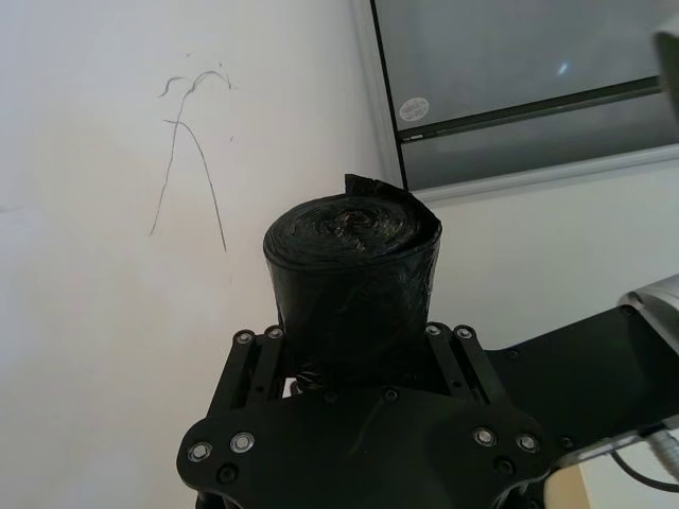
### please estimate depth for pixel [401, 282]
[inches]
4.7 inches

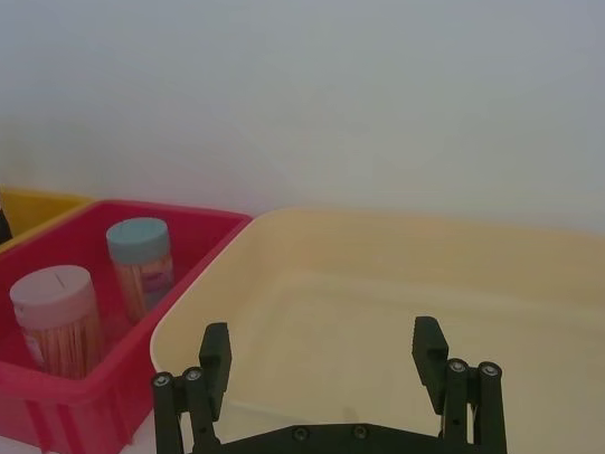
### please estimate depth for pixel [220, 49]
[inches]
15.4 inches

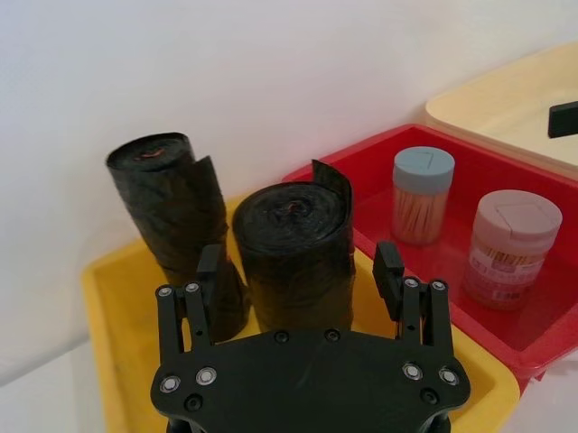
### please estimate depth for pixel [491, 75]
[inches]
18.3 inches

